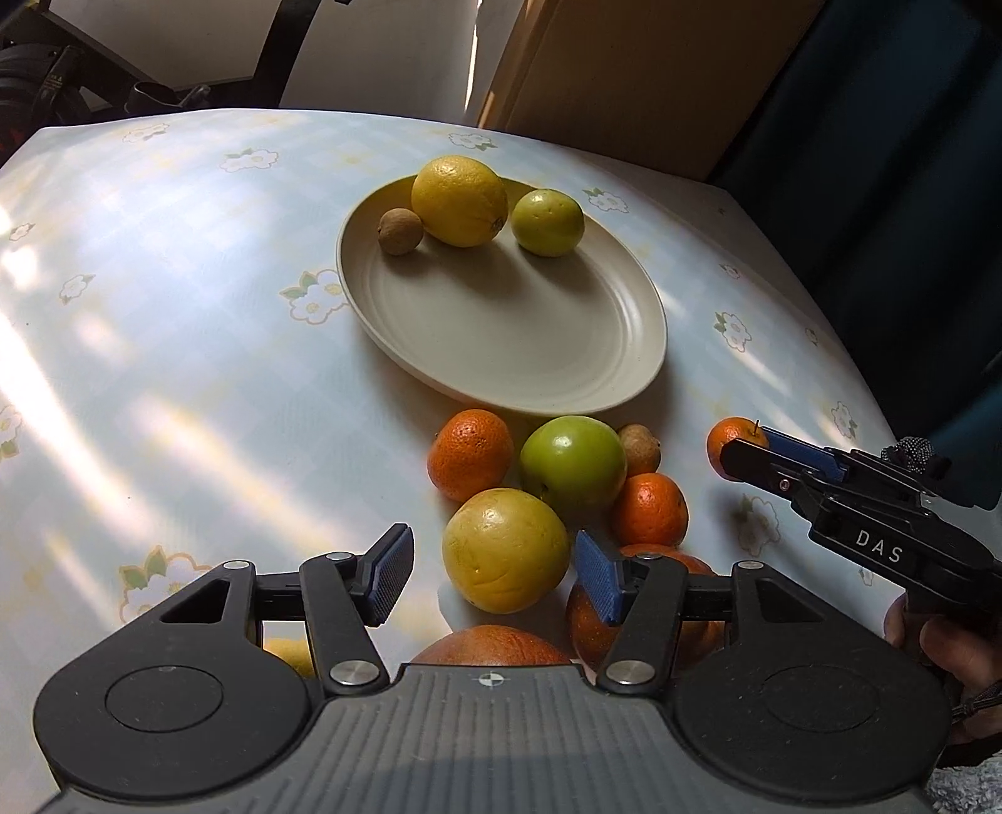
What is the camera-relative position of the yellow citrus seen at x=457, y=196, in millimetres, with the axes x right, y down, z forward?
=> -21, -126, 239
